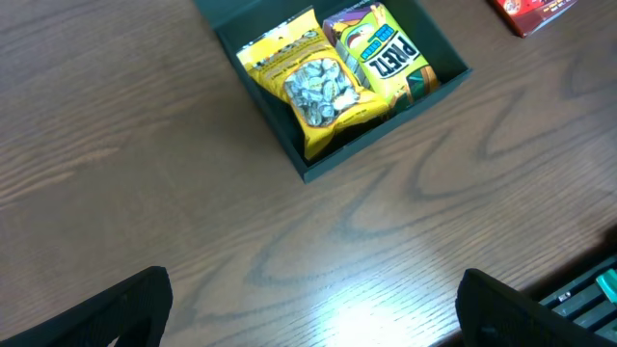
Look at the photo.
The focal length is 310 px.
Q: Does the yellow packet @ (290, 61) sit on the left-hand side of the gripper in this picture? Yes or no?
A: yes
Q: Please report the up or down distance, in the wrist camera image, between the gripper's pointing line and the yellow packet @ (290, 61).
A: 3.1cm up in the wrist view.
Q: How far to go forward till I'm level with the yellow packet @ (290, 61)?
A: Around 30.6cm forward.
